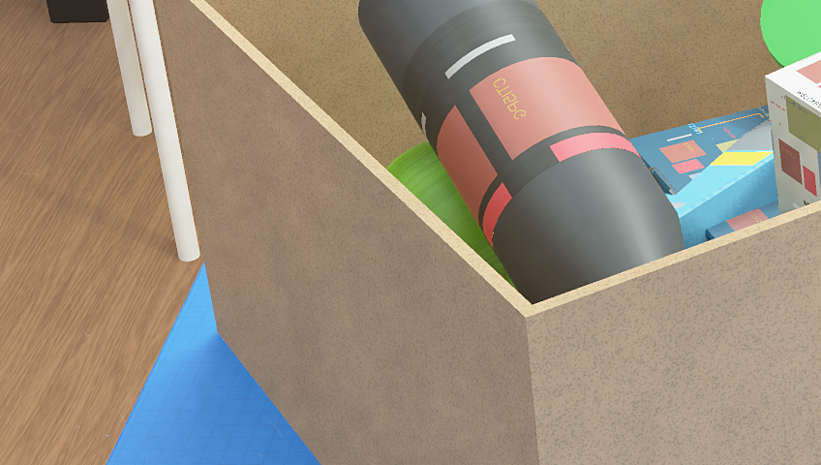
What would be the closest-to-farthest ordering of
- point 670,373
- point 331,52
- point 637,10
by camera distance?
point 670,373
point 331,52
point 637,10

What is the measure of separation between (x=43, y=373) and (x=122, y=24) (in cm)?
62.5

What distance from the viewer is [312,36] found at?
81.8 cm

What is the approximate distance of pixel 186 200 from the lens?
2.610 m

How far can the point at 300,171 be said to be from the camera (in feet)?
2.239

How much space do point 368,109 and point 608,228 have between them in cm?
20.2

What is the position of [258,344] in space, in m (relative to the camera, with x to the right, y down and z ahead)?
(-0.060, 0.044, 0.806)

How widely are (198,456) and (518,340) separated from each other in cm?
27.1

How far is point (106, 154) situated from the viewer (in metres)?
2.933

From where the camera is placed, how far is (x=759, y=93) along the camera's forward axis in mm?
934

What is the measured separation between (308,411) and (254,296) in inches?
2.04

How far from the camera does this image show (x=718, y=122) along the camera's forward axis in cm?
82.6

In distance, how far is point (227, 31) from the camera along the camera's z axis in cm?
71.4

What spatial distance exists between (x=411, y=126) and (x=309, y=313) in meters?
0.155

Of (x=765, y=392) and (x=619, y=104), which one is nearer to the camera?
(x=765, y=392)

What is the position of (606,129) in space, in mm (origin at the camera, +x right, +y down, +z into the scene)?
(67, -35, 695)

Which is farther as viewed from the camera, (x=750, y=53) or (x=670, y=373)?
(x=750, y=53)

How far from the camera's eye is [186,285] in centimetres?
260.0

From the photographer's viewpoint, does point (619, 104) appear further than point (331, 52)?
Yes

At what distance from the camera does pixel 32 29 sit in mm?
3341

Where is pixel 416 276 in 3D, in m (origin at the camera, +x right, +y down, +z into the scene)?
(0.002, 0.013, 0.608)

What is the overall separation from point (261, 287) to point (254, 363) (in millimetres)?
58

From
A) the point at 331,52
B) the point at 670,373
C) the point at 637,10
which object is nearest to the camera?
the point at 670,373
